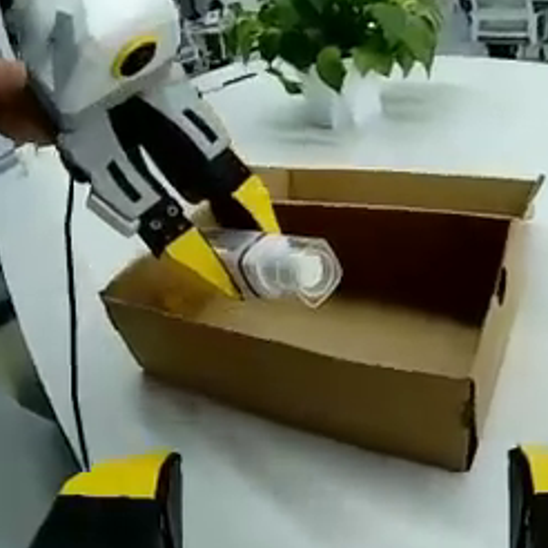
(1) If both were identical tools, which would look larger to this wrist camera, the bottle at pixel (275, 268) or the potted plant?
Solution: The bottle
(2) When rendering a z-buffer whose values increase with distance from the camera, which has the larger value, the potted plant or the bottle at pixel (275, 268)?
Solution: The potted plant
